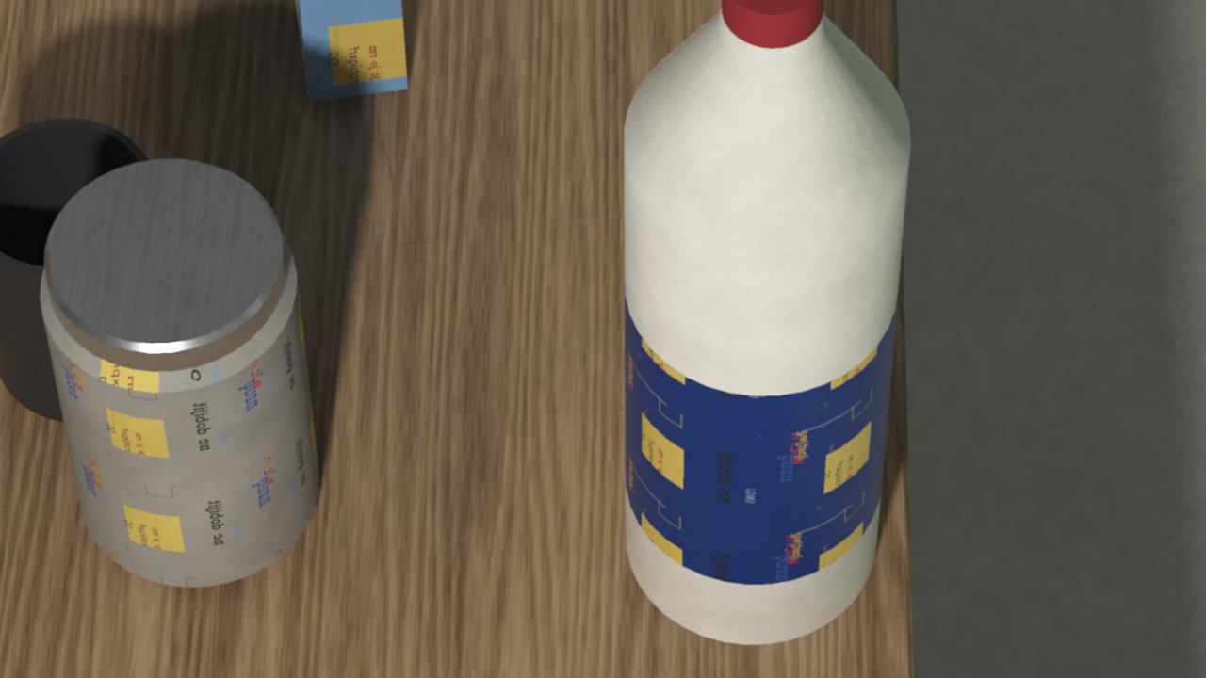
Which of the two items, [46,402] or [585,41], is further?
[585,41]

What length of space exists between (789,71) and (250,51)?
41.4cm

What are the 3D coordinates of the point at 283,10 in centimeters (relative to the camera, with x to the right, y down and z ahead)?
(-12.2, -12.5, 166.5)

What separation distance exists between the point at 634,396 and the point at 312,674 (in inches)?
6.42

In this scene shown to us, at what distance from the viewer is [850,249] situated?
1.325 m

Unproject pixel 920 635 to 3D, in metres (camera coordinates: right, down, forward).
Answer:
(0.174, 0.162, 2.392)

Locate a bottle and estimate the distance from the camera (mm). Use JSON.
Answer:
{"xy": [759, 320], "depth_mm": 1344}

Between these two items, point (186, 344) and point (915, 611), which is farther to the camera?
point (915, 611)

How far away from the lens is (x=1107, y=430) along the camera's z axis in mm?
2467

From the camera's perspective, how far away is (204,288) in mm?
1412

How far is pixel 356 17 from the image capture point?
63.10 inches

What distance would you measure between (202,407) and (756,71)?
0.244 meters

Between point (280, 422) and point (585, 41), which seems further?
point (585, 41)

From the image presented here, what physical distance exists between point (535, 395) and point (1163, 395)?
0.977 meters

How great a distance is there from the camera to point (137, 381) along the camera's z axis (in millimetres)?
1413

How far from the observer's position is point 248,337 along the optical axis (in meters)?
1.414

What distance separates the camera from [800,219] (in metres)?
1.310

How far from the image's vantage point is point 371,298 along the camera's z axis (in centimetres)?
158.9
